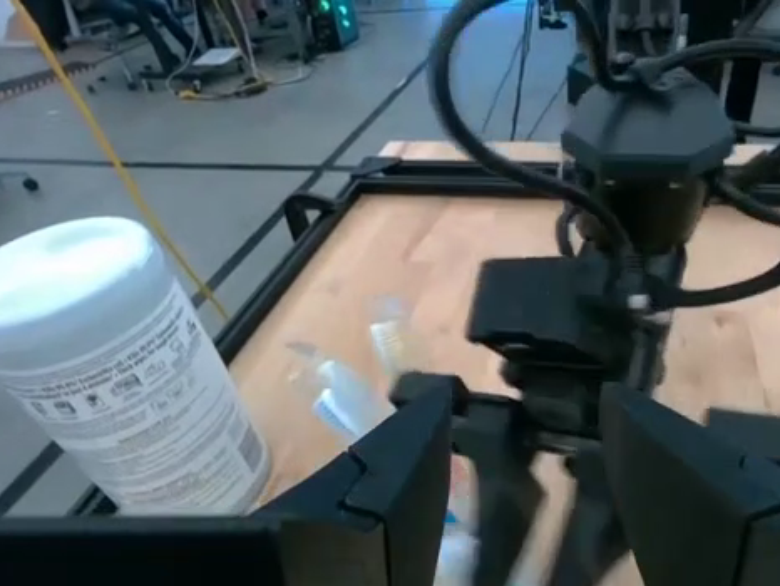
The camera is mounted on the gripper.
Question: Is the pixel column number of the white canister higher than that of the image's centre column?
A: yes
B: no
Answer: B

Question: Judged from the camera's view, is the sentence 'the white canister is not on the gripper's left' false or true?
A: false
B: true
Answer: A

